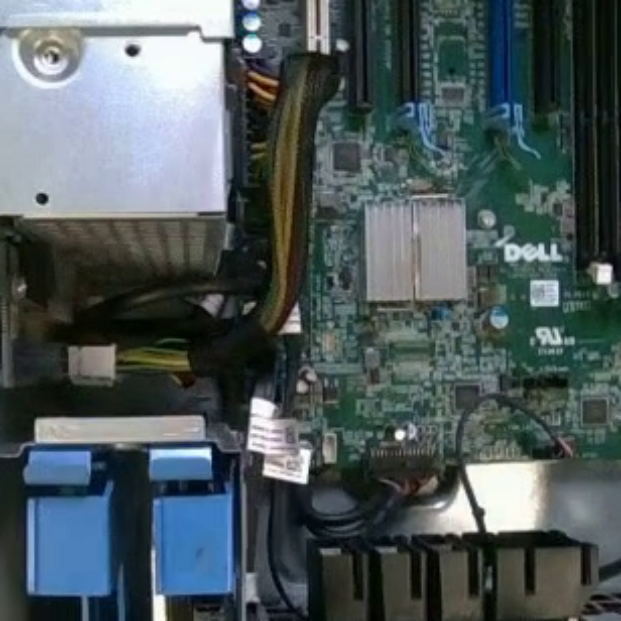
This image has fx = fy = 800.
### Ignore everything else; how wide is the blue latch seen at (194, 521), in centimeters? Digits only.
2.1

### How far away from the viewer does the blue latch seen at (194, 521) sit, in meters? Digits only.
0.207

